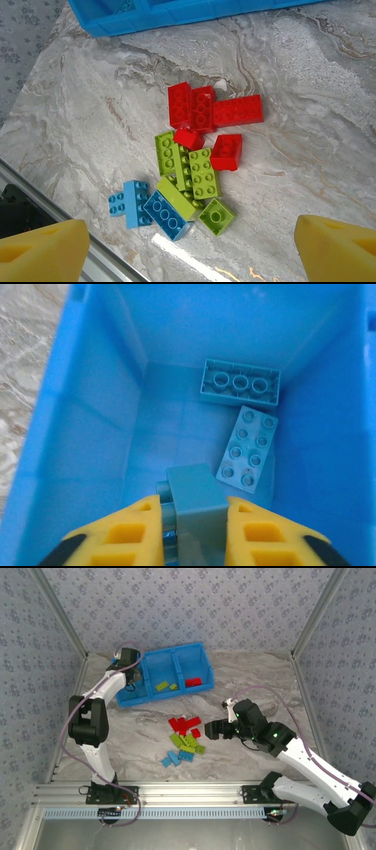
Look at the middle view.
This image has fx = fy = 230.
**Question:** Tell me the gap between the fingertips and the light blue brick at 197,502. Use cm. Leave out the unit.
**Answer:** 1.5

